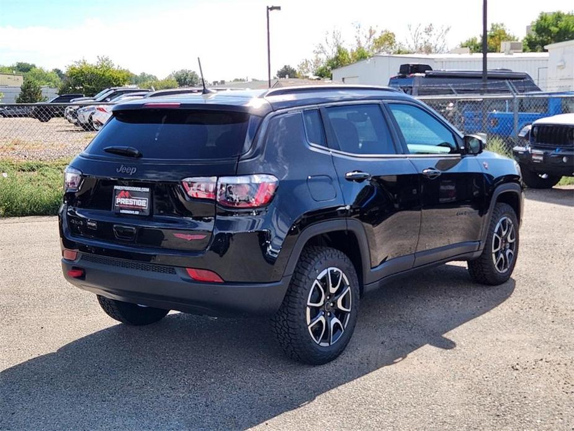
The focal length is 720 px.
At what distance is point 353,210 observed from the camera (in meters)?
4.82

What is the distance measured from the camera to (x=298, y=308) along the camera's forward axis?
451 cm

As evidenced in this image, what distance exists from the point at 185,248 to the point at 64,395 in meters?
1.17

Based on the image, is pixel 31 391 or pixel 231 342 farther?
pixel 231 342

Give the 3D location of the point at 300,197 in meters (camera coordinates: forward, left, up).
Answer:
(4.43, -0.08, 0.11)

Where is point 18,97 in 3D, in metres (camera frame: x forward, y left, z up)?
(48.31, 18.08, 7.91)

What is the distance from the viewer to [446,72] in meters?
27.2

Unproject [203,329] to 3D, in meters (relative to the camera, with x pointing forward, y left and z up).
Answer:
(5.56, 0.65, -0.88)

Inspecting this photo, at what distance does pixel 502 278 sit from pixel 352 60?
2813 inches

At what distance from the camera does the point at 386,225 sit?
16.9ft

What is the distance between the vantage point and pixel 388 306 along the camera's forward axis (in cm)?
612

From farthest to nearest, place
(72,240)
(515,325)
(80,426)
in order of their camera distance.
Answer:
1. (515,325)
2. (72,240)
3. (80,426)

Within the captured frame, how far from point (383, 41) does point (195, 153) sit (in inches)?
3077

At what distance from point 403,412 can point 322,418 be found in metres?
0.47

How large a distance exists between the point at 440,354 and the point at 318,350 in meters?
0.92

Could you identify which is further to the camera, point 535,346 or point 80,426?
point 535,346

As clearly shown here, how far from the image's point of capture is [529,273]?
7.15m

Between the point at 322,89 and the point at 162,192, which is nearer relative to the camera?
the point at 162,192

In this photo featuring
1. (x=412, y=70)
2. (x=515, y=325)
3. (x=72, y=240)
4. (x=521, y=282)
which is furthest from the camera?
(x=412, y=70)

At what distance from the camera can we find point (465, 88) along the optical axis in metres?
24.7

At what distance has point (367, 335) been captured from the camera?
17.7 ft

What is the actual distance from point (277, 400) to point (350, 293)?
97 centimetres

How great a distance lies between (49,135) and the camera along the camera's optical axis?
19.5m
